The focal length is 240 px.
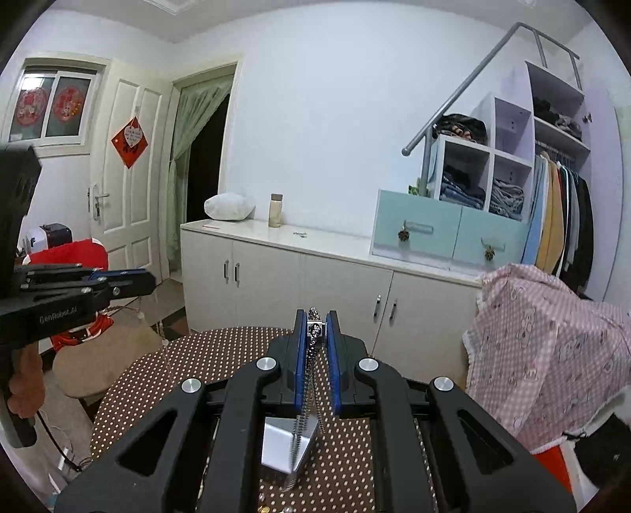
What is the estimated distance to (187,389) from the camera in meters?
0.061

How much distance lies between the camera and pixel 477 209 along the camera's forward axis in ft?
2.812

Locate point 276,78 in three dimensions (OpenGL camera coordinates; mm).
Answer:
(-258, 1208, -1312)

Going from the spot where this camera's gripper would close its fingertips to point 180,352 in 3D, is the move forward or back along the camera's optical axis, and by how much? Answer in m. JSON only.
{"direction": "forward", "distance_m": 0.277}

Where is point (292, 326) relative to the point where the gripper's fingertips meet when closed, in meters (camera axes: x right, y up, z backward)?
(-0.110, -0.297, -1.009)

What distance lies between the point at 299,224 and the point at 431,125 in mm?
957

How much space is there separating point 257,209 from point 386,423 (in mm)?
1619

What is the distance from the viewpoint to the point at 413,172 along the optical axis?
48.11 inches

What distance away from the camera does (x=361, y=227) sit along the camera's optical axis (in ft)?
4.572

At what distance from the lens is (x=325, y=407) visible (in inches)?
13.53

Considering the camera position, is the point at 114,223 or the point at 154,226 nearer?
the point at 114,223

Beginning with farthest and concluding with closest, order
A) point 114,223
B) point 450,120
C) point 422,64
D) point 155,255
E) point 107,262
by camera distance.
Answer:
point 155,255 → point 114,223 → point 422,64 → point 450,120 → point 107,262

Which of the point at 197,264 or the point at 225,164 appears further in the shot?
the point at 225,164

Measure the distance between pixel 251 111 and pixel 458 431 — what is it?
1.794 metres

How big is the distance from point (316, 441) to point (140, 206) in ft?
6.992

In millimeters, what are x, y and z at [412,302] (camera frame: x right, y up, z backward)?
(403, -183, -938)

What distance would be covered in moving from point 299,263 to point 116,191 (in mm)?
1534

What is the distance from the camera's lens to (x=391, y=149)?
1.229 meters

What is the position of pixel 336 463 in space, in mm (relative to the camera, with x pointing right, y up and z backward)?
(30, -277, -239)

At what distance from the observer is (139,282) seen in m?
0.145

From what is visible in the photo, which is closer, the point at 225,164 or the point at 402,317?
the point at 402,317

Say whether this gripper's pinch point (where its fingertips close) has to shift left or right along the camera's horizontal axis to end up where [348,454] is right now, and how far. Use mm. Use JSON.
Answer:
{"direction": "right", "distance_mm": 46}

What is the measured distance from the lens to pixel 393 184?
4.183 feet

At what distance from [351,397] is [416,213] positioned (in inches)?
39.25

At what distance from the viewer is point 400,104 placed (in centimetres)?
113.9

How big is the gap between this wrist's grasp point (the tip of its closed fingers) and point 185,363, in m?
0.391

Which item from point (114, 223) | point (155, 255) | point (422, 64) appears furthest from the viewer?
point (155, 255)
